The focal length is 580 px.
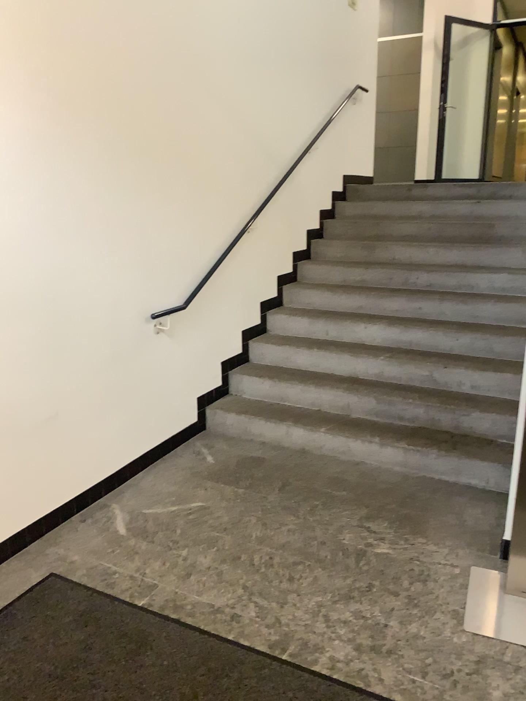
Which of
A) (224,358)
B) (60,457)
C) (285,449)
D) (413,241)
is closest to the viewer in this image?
(60,457)

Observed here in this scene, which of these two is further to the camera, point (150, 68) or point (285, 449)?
point (285, 449)

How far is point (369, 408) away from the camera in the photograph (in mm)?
3631

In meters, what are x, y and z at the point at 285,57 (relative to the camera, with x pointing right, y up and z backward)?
(0.18, 2.18, -4.47)

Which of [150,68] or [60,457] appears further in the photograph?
[150,68]

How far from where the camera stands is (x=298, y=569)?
95.7 inches

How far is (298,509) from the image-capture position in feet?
9.50

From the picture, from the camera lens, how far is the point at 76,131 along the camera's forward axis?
2.62 meters

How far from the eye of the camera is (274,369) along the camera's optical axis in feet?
13.4

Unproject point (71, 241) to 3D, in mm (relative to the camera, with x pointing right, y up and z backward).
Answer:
(-866, 463, -2654)

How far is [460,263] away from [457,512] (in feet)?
7.70

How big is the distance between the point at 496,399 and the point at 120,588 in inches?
92.7

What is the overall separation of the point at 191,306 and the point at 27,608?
1913mm

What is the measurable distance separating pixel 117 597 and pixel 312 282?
9.92 ft

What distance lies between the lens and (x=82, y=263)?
2732 mm

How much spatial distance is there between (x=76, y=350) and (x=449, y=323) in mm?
2542

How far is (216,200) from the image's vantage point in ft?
12.2

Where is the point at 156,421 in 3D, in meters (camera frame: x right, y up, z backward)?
(-0.62, -0.47, -3.44)

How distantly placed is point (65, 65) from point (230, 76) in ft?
4.80

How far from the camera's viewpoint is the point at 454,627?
6.86 ft

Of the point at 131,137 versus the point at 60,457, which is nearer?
the point at 60,457

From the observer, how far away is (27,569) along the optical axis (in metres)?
2.43

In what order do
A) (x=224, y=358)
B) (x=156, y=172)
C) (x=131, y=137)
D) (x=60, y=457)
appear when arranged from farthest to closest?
(x=224, y=358) > (x=156, y=172) > (x=131, y=137) > (x=60, y=457)
